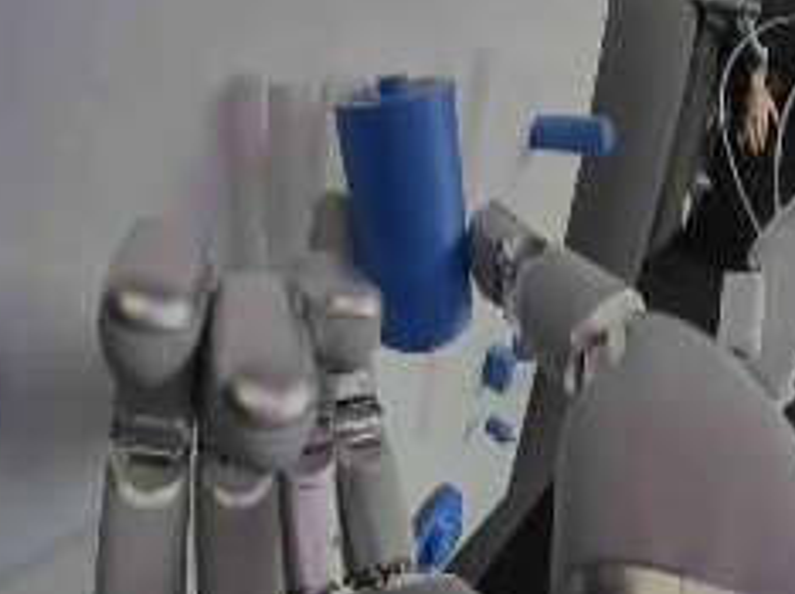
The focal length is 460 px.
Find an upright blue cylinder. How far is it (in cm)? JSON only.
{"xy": [409, 201], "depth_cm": 11.7}
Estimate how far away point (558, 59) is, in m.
0.251
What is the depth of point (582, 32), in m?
0.266
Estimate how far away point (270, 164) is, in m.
0.133
